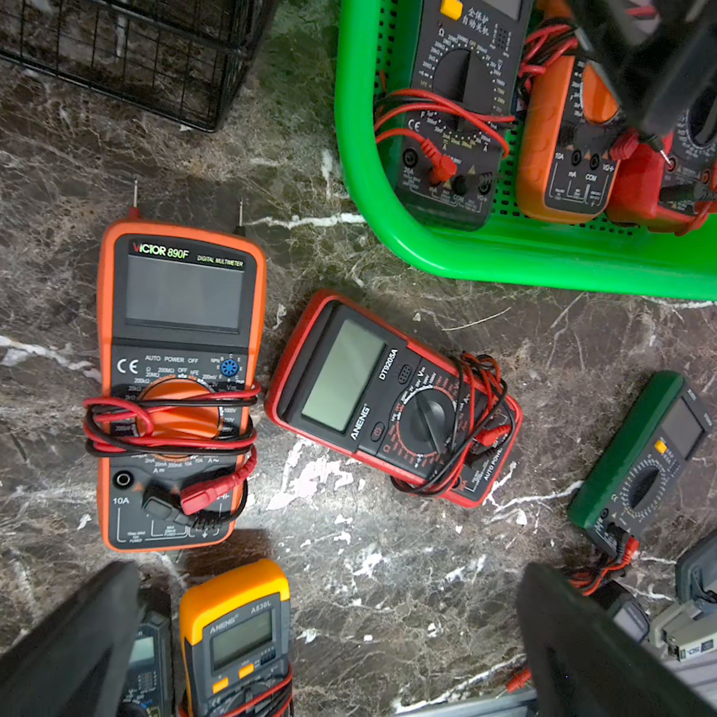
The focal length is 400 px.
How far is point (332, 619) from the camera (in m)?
0.323
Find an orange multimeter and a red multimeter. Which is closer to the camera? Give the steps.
Orange multimeter: pixel (168, 426), depth ~ 20.6 cm
Red multimeter: pixel (422, 414), depth ~ 27.4 cm
Comparison: 20.6 < 27.4
Answer: orange multimeter
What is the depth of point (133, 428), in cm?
20.6
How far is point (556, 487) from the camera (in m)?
0.382
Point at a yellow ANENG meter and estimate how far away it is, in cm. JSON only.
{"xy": [235, 610], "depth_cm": 24.9}
